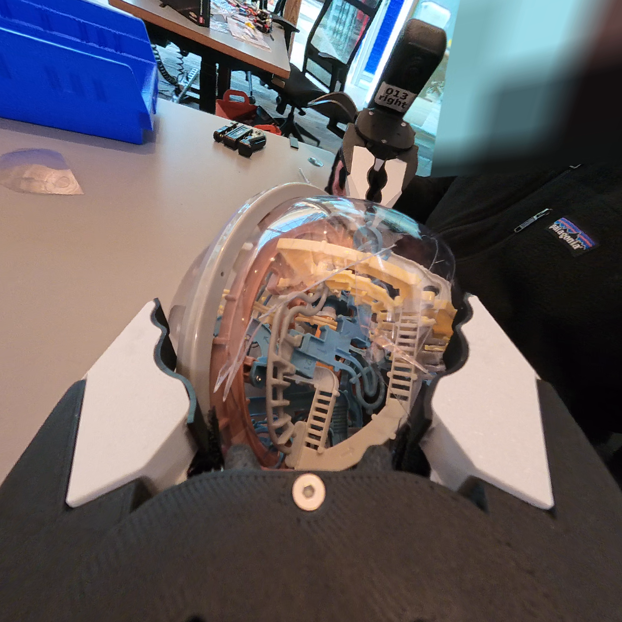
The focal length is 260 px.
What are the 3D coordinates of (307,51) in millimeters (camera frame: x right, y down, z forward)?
(-23, -1957, 1970)

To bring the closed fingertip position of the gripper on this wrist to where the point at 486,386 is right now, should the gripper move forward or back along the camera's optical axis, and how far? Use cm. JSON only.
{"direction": "back", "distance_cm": 7.7}

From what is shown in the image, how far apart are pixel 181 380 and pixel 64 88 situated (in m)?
0.49

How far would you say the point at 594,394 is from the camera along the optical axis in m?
0.22

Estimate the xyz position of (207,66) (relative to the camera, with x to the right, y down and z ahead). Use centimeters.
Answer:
(-49.8, -118.0, 125.9)

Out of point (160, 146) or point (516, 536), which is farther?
point (160, 146)

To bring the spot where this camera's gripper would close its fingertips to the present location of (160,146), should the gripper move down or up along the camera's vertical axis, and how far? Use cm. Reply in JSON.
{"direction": "up", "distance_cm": 25.5}

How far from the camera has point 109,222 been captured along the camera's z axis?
312 mm

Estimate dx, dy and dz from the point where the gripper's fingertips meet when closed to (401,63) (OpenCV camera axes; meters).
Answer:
(0.086, -0.220, 0.097)

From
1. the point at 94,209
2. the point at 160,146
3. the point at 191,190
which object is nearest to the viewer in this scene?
the point at 94,209

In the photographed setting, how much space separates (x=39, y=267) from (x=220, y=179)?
274mm

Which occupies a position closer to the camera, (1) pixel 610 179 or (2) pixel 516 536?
(2) pixel 516 536

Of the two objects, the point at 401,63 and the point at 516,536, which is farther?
the point at 401,63

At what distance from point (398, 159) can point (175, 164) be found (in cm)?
34.2

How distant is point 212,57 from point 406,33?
1486 mm

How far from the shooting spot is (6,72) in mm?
311

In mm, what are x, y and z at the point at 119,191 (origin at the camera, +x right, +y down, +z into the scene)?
(-252, -157, 343)

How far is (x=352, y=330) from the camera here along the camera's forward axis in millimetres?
129

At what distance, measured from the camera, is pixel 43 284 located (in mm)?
247

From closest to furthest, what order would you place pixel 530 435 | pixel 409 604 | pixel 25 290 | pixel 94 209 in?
pixel 409 604
pixel 530 435
pixel 25 290
pixel 94 209

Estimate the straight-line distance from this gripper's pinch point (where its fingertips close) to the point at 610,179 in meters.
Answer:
0.31

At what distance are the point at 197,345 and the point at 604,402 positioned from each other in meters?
0.32

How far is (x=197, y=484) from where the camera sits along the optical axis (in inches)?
1.98

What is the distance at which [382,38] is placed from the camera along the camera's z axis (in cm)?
383.9

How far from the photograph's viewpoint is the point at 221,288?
4.31 inches

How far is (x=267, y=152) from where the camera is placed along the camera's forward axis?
535mm

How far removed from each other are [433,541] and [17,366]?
0.30 metres
